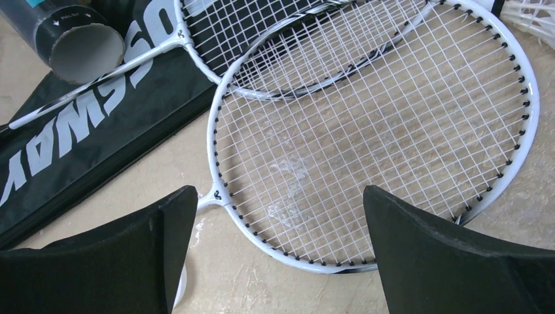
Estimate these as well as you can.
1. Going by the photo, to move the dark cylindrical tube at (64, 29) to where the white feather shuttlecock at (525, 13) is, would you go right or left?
right
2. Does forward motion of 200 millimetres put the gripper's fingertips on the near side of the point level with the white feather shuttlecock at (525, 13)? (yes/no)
no
